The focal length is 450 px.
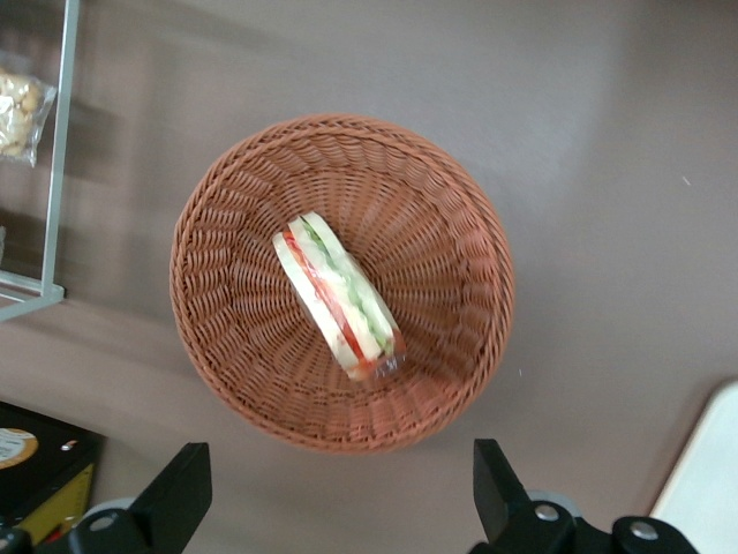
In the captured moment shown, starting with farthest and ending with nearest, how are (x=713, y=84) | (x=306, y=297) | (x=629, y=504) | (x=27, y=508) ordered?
1. (x=629, y=504)
2. (x=27, y=508)
3. (x=713, y=84)
4. (x=306, y=297)

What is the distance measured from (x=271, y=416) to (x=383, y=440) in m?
0.107

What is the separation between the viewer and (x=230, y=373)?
420 mm

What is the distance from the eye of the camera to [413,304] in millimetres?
420

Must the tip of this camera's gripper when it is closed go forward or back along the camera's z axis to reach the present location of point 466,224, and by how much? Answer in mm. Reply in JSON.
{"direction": "forward", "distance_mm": 212}

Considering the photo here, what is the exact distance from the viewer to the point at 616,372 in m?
0.426

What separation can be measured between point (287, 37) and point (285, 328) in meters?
0.265

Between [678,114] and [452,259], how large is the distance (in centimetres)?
22.5

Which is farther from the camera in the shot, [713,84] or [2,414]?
[2,414]

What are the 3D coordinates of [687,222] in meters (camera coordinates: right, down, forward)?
(0.280, -0.055, 0.394)

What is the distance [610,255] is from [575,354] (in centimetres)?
9.9

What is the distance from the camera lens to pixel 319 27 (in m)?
0.391

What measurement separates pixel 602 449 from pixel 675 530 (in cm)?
40.6

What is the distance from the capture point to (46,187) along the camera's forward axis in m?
0.442

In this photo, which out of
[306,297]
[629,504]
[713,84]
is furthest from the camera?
[629,504]

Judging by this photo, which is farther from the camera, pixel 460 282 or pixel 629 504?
pixel 629 504

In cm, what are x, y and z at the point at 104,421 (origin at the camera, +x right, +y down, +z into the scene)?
(-29.7, 15.3, 49.2)

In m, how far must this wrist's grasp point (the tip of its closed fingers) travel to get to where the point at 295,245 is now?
0.231

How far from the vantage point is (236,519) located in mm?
501

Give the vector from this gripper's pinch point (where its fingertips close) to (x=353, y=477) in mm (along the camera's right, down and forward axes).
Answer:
(-8, 154, 312)

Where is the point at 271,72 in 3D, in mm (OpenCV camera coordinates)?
(-91, -191, 402)

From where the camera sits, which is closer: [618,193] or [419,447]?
[618,193]

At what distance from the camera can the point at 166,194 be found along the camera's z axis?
434mm

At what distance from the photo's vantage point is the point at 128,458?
0.498 metres

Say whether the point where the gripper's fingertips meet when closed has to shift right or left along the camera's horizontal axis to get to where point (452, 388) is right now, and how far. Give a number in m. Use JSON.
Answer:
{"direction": "right", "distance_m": 0.083}

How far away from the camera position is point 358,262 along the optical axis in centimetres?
41.8

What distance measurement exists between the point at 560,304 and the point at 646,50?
0.225 metres
